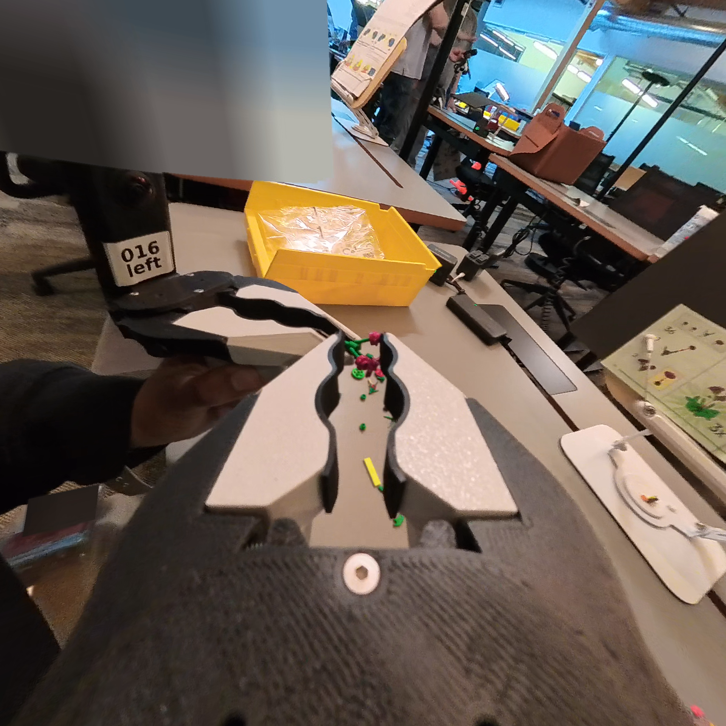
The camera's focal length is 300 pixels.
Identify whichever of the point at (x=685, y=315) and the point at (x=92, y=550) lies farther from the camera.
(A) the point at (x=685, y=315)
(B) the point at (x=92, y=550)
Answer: A
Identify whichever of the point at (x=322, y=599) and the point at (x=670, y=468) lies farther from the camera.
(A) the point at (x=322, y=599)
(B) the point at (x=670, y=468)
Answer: B
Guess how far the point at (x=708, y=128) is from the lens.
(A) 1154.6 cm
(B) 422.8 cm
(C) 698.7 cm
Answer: B
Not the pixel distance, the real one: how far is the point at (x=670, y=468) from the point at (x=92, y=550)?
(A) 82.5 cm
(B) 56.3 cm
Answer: A
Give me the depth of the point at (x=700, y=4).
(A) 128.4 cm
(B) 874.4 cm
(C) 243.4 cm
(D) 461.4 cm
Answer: D
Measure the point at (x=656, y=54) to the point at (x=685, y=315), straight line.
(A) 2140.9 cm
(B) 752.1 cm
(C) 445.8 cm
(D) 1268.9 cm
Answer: B
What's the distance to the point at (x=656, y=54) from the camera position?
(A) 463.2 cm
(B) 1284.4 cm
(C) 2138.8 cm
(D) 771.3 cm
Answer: A
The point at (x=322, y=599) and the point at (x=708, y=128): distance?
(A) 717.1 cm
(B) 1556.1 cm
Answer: A
